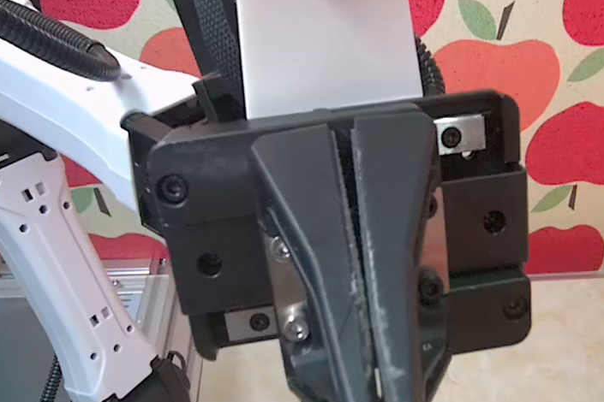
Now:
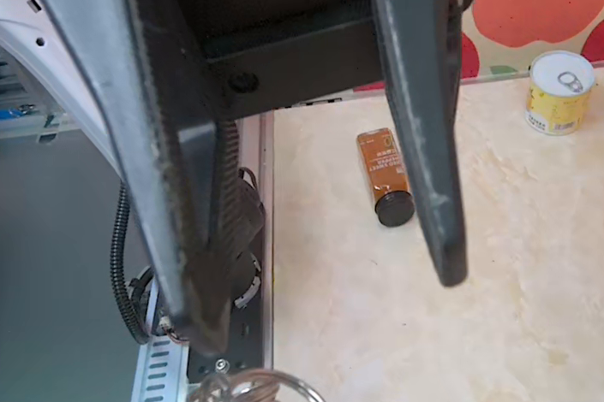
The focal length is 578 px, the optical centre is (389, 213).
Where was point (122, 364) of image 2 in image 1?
out of view
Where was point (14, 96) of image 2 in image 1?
out of view
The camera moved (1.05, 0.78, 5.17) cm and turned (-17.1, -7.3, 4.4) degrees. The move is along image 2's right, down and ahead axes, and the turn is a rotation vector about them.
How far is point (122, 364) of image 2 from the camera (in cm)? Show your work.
Match in image 1: out of view, so can't triangulate
Depth by eye ~ 56.6 cm
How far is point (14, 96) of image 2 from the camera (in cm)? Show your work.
Match in image 1: out of view, so can't triangulate
Depth by eye ~ 80.7 cm
